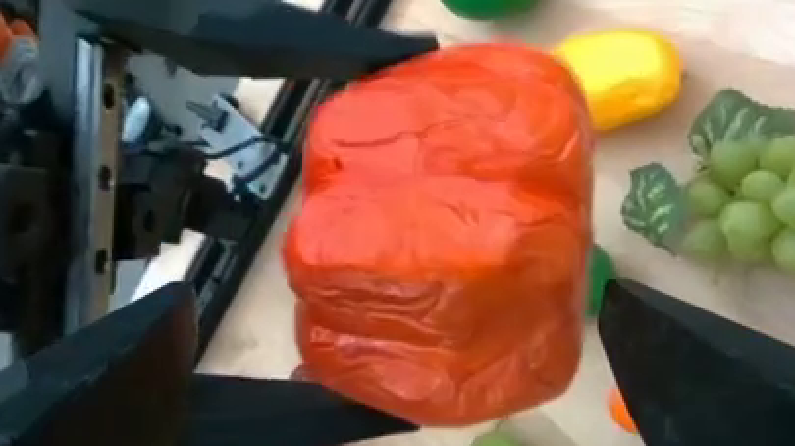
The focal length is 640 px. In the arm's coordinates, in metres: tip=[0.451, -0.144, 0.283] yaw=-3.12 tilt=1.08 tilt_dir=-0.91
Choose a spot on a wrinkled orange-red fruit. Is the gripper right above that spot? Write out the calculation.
Wrinkled orange-red fruit: pixel (440, 230)
Where the gripper would land: (397, 304)
Gap right in the image ≈ 0.014 m
Gap up in the image ≈ 0.008 m
Image right, in the arm's axes = (cos(yaw), sin(yaw)) = (cos(-3.12), sin(-3.12)) = (-1.000, -0.022)
Image up, in the arm's axes = (-sin(yaw), cos(yaw)) = (0.022, -1.000)
Move = gap right * image right + gap up * image up = 0.014 * (-1.000, -0.022) + 0.008 * (0.022, -1.000) = (-0.014, -0.008) m
Target = tip + move = (0.451, -0.144) + (-0.014, -0.008) = (0.437, -0.152) m
Distance to move = sqrt((-0.014)^2 + (-0.008)^2) = 0.016 m
Lined up (within 0.02 m)? 0.016 < 0.02, so yes
